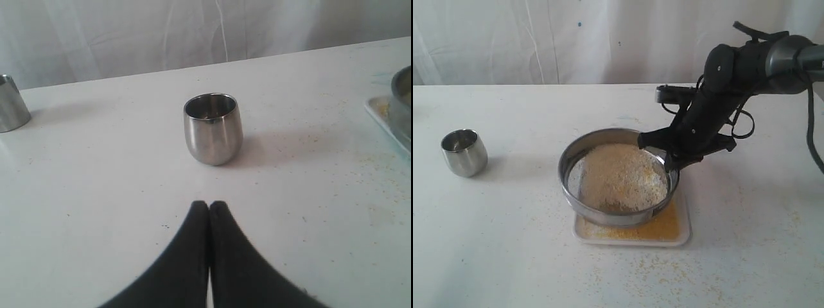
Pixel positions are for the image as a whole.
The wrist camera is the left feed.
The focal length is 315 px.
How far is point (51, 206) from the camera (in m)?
0.372
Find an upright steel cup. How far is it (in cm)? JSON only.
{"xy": [213, 128], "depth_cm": 36.1}
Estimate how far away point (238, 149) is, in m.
0.397
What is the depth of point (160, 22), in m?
0.724
